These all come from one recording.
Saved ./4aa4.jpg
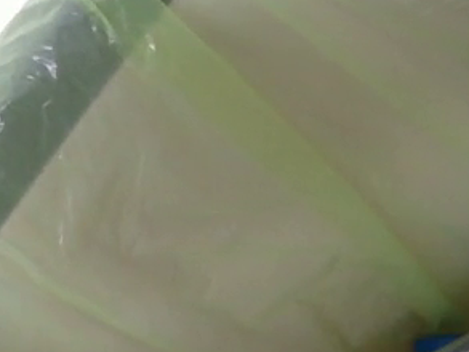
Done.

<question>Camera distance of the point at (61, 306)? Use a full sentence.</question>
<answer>The distance from the camera to the point at (61, 306) is 16.2 cm.</answer>
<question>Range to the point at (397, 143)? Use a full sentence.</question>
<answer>Along the camera's viewing axis, the point at (397, 143) is 18.3 cm out.</answer>
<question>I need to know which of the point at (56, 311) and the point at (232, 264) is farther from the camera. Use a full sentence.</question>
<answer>Between the point at (232, 264) and the point at (56, 311), the one that lies farther from the camera is the point at (232, 264).</answer>
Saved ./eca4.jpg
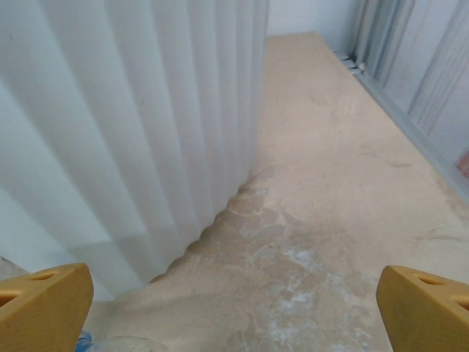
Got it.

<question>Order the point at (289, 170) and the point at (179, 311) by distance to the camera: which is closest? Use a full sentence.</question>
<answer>Between the point at (289, 170) and the point at (179, 311), the one closer to the camera is the point at (179, 311).</answer>
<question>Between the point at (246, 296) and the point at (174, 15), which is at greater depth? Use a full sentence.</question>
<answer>Checking the point at (246, 296) against the point at (174, 15), the farther from the camera turns out to be the point at (246, 296).</answer>
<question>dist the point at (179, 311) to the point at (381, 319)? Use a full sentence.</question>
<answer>Taking depth into account, the point at (179, 311) and the point at (381, 319) are 13.7 cm apart.</answer>
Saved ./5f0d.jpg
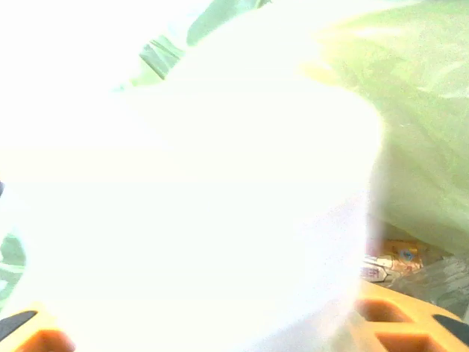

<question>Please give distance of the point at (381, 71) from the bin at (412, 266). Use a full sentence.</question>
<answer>The point at (381, 71) and the bin at (412, 266) sit about 20.7 cm from each other.</answer>
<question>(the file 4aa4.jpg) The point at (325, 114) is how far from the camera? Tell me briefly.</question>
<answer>The depth at the point at (325, 114) is 17.3 cm.</answer>
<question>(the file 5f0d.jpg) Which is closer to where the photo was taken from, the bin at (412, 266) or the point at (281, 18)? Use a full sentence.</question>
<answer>In the depth comparison of the bin at (412, 266) and the point at (281, 18), the closer one is the point at (281, 18).</answer>
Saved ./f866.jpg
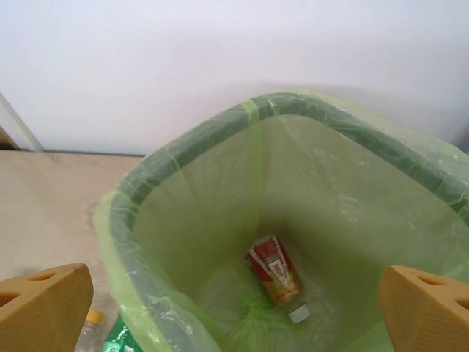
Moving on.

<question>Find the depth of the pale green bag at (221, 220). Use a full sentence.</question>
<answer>The pale green bag at (221, 220) sits 38.8 cm from the camera.</answer>
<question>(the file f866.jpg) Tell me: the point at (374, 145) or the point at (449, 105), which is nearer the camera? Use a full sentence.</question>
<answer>Of the point at (374, 145) and the point at (449, 105), the one in front from the camera's view is the point at (374, 145).</answer>
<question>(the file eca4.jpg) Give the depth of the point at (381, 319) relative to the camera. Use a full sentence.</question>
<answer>From the look of it, the point at (381, 319) is 19.0 cm from the camera.</answer>
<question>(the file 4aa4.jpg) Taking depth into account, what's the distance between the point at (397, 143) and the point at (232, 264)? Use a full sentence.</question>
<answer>As the crow flies, the point at (397, 143) to the point at (232, 264) is 6.0 cm.</answer>
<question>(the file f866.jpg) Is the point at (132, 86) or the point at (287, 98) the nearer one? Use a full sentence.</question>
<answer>Of the point at (132, 86) and the point at (287, 98), the lower depth value goes to the point at (287, 98).</answer>
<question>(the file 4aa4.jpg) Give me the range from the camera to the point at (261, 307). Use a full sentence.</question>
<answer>The camera sees the point at (261, 307) at a depth of 20.8 cm.</answer>
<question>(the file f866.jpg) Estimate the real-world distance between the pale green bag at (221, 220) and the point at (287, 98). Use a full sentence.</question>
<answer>Going straight from the pale green bag at (221, 220) to the point at (287, 98) covers 18.1 cm.</answer>
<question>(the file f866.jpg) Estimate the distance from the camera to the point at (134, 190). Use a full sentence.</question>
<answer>The image puts the point at (134, 190) at a depth of 23.4 cm.</answer>
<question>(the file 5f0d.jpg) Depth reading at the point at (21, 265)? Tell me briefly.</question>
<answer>The point at (21, 265) sits 12.5 cm from the camera.</answer>
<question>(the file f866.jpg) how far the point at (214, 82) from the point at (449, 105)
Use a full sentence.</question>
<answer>In the real scene, the point at (214, 82) and the point at (449, 105) are separated by 41.2 cm, point to point.</answer>
